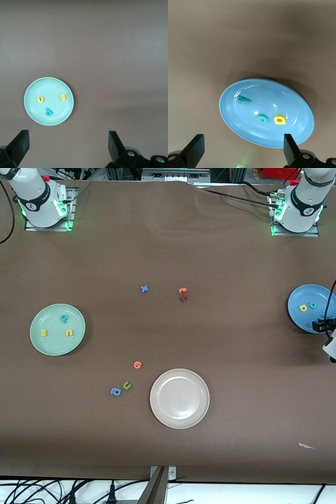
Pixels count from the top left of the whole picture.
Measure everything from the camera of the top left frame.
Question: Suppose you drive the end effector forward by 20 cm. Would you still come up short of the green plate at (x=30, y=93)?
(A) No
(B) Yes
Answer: (B)

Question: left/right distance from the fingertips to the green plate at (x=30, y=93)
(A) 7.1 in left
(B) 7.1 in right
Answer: (A)

